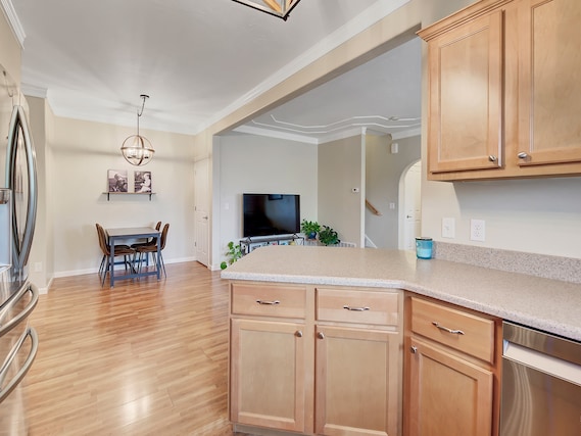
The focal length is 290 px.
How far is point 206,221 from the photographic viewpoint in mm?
5427

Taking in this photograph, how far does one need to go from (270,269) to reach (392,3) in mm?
1997

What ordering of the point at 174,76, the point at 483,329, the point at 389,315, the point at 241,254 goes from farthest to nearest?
the point at 241,254 > the point at 174,76 > the point at 389,315 > the point at 483,329

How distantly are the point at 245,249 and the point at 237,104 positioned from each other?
258cm

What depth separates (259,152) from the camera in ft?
19.0

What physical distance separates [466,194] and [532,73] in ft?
2.20

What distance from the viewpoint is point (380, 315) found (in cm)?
137

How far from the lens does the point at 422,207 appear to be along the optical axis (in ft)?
6.28

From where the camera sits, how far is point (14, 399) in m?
1.17

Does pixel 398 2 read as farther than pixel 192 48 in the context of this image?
No

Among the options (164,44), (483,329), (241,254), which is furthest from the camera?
(241,254)

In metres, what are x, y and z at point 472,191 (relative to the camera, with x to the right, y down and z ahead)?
(1.05, -0.15, 1.70)

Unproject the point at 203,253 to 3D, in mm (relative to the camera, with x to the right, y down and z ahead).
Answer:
(-1695, 694, 5617)

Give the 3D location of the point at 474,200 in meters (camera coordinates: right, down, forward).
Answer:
(1.06, -0.10, 1.69)

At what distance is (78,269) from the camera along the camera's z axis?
4.85 metres

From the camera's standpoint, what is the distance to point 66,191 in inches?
186

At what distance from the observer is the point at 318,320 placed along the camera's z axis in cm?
143

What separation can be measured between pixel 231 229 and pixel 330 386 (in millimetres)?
4326

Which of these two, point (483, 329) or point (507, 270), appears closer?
point (483, 329)

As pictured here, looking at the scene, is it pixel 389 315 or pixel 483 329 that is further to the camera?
pixel 389 315

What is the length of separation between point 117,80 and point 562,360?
4476 millimetres

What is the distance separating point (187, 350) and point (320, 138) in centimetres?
506

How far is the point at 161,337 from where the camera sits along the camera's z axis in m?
2.72
